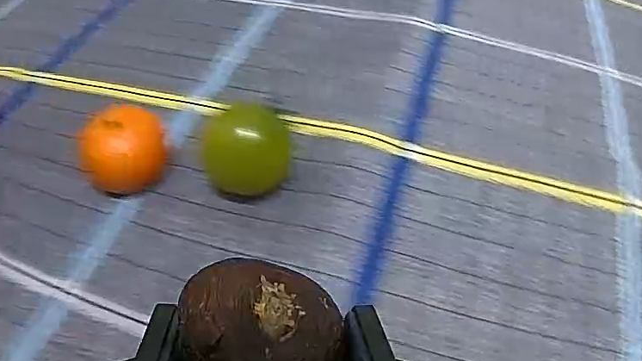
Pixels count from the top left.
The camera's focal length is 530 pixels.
Operator: Which appears later when sweeping across the photo from right to left, the small orange mandarin @ (123,150) or the green round fruit @ (247,150)?
Robot: the small orange mandarin
Operator: After swapping the small orange mandarin @ (123,150) with the dark brown round fruit @ (261,344), is the small orange mandarin @ (123,150) on the left or right side of the dark brown round fruit @ (261,344), as seen by the camera?
Robot: right
Operator: If a ripple spread out evenly in all directions from the camera, which object would it pass second, the dark brown round fruit @ (261,344) or the green round fruit @ (247,150)?
Robot: the green round fruit
Operator: Once the picture is rotated 180 degrees, which would have the larger top-origin y pixel value, the dark brown round fruit @ (261,344) or the small orange mandarin @ (123,150)?
Robot: the small orange mandarin
